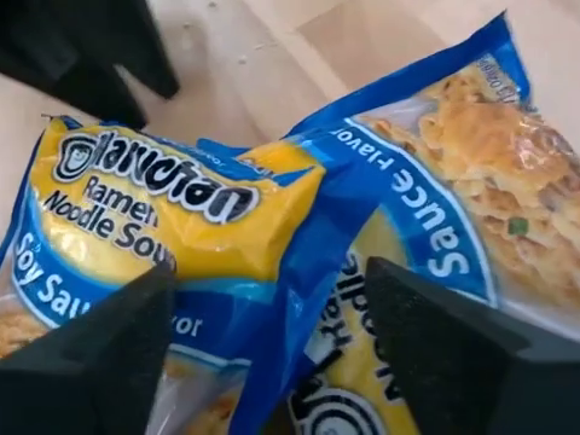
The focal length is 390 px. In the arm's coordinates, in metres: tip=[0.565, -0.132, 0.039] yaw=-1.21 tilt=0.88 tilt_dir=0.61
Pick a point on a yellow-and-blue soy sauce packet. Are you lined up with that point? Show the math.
Yellow-and-blue soy sauce packet: at (174, 218)
Going straight down, the gripper lands at: (271, 285)
Offset right in the picture ≈ -0.023 m
Offset up in the picture ≈ 0.017 m
Picture right, in the arm's axes = (cos(yaw), sin(yaw)) = (cos(-1.21), sin(-1.21)) = (0.353, -0.936)
Picture up, in the arm's axes = (-sin(yaw), cos(yaw)) = (0.936, 0.353)
Move = offset right × picture right + offset up × picture up = -0.023 × (0.353, -0.936) + 0.017 × (0.936, 0.353) = (0.008, 0.028) m
Goal = tip + move = (0.565, -0.132) + (0.008, 0.028) = (0.573, -0.104) m
Length of the move = √(0.008² + 0.028²) = 0.029 m
Lined up (within 0.02 m)? 0.029 ≥ 0.02, so no
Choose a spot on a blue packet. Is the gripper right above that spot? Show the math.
Blue packet: at (452, 144)
Going straight down, the gripper lands at: (271, 285)
Offset right in the picture ≈ 0.055 m
Offset up in the picture ≈ 0.037 m
Picture right, in the arm's axes = (cos(yaw), sin(yaw)) = (cos(-1.21), sin(-1.21)) = (0.353, -0.936)
Picture up, in the arm's axes = (-sin(yaw), cos(yaw)) = (0.936, 0.353)
Move = offset right × picture right + offset up × picture up = 0.055 × (0.353, -0.936) + 0.037 × (0.936, 0.353) = (0.054, -0.038) m
Goal = tip + move = (0.565, -0.132) + (0.054, -0.038) = (0.619, -0.170) m
Length of the move = √(0.054² + (-0.038)²) = 0.066 m
Lined up (within 0.02 m)? 0.066 ≥ 0.02, so no
